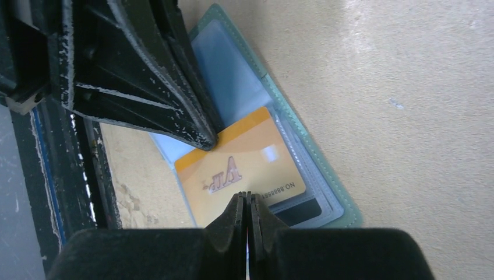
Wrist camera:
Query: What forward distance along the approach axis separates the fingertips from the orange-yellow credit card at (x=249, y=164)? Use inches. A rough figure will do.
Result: 1 in
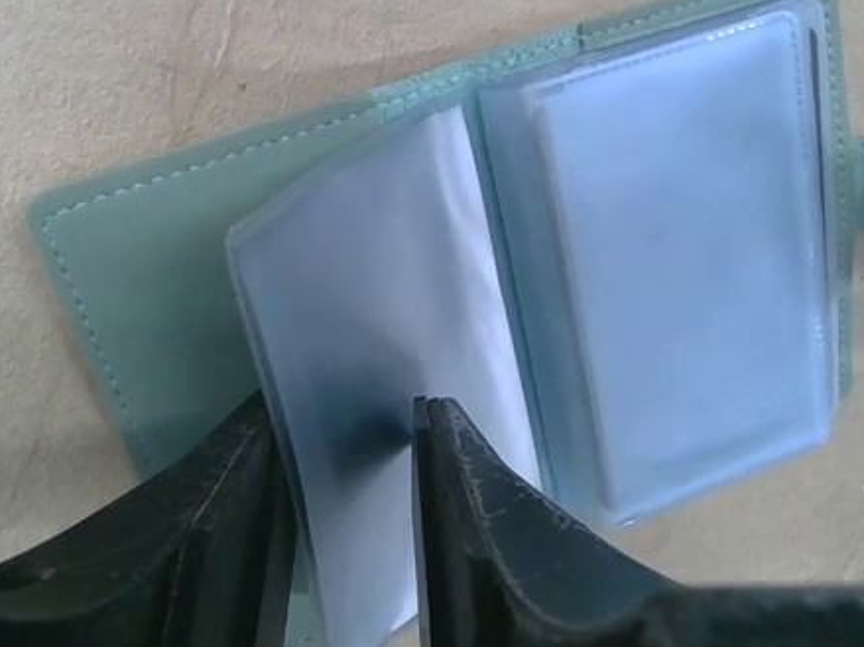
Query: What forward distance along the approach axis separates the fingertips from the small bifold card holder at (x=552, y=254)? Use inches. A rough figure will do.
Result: 1 in
